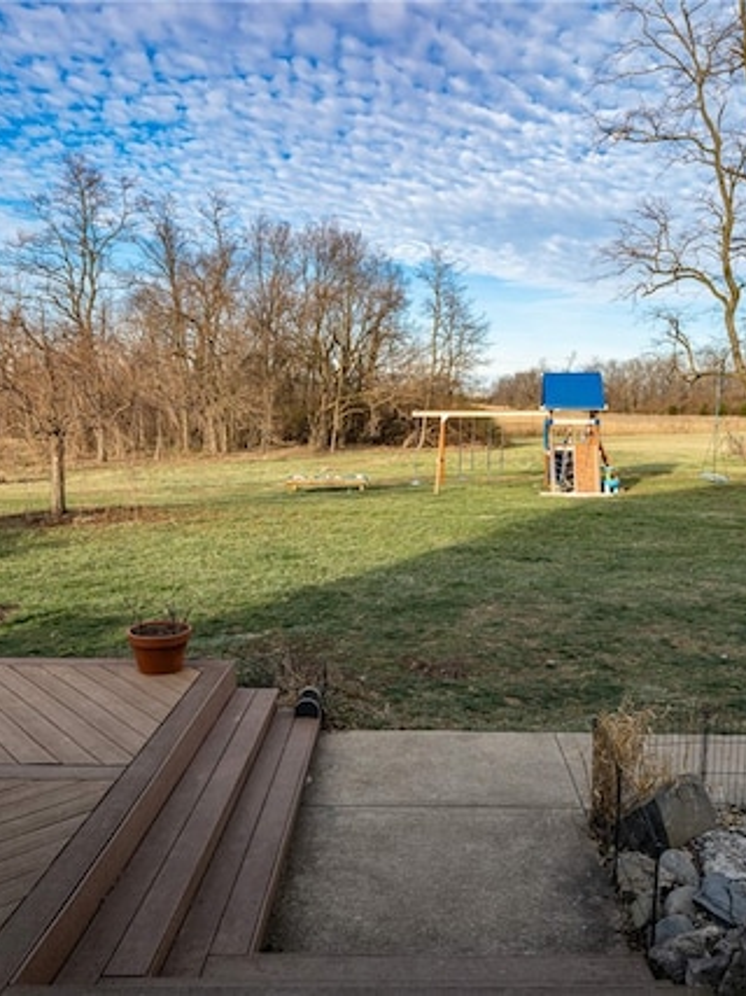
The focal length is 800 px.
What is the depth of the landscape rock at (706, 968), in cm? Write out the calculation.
Opposite edges: (686, 968), (728, 968)
Actual size ≈ 13.2 cm
Size in the image = 728 − 686 = 42 px
Distance from the camera = focal length × actual size ÷ size in the image = 800 × 13.2 ÷ 42 = 251.4 cm
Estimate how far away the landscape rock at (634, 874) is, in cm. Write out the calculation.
Opposite edges: (634, 852), (634, 896)
Actual size ≈ 18.1 cm
Size in the image = 896 − 852 = 44 px
Distance from the camera = focal length × actual size ÷ size in the image = 800 × 18.1 ÷ 44 = 329.1 cm
